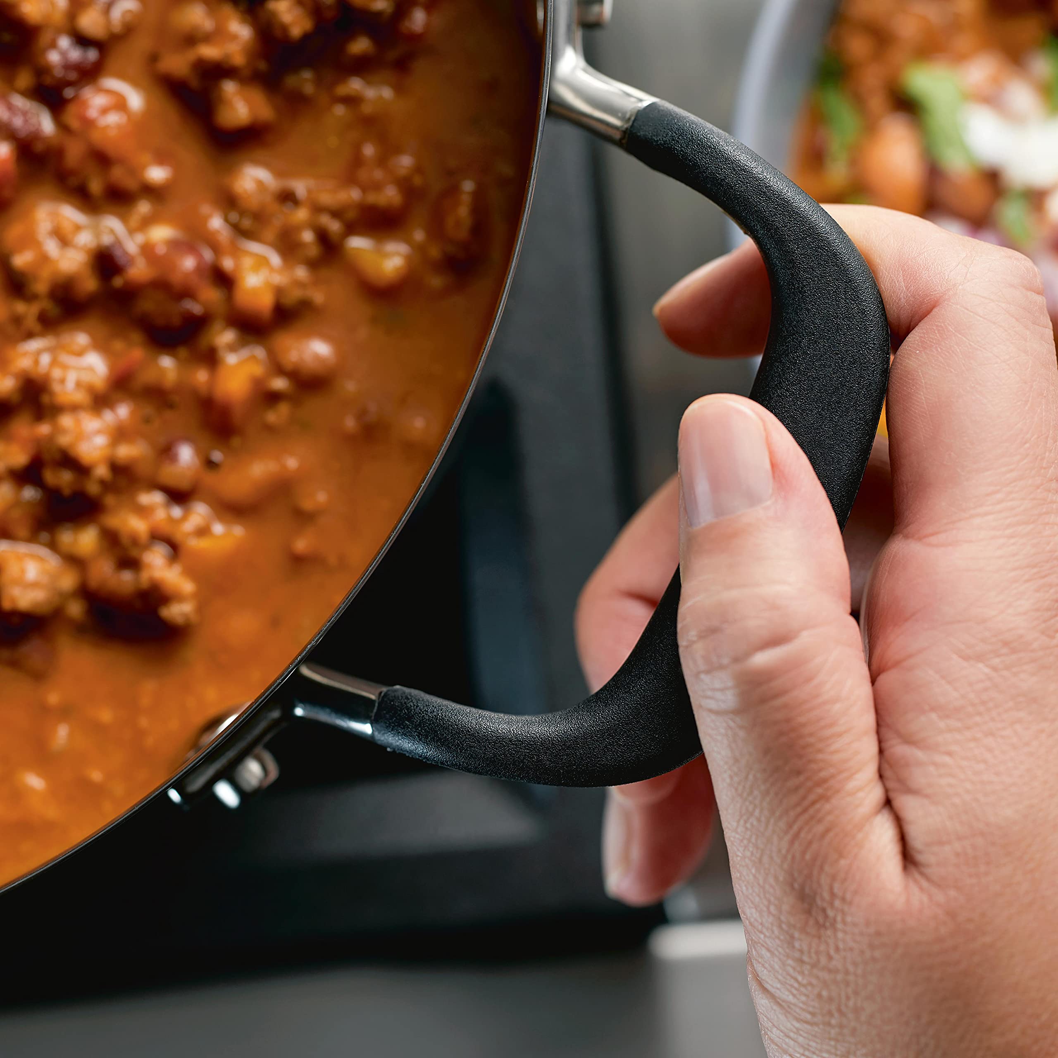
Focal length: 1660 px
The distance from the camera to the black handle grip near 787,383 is 22 cm.
